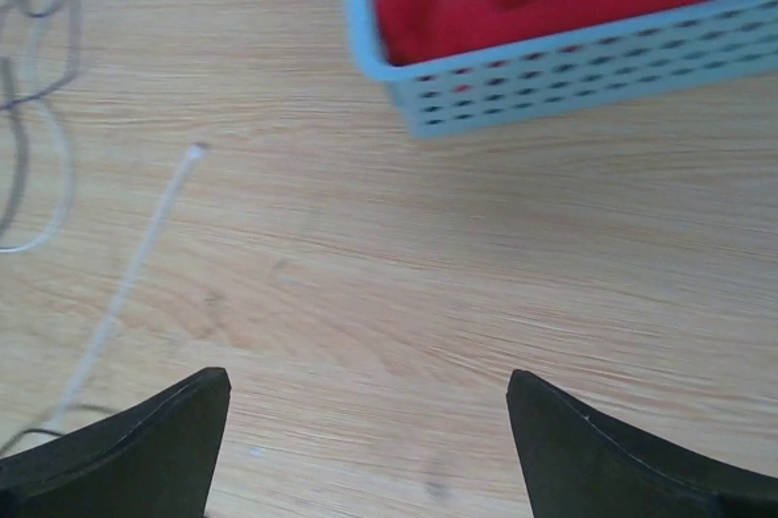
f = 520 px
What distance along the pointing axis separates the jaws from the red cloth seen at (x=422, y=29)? 15.6 centimetres or so.
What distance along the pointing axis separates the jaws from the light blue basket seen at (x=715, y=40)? 14.7 centimetres or so.
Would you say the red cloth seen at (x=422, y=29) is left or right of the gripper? Right for the red cloth seen at (x=422, y=29).
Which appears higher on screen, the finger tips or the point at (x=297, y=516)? The finger tips are higher in the camera image.
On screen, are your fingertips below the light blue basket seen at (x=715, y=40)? Yes.
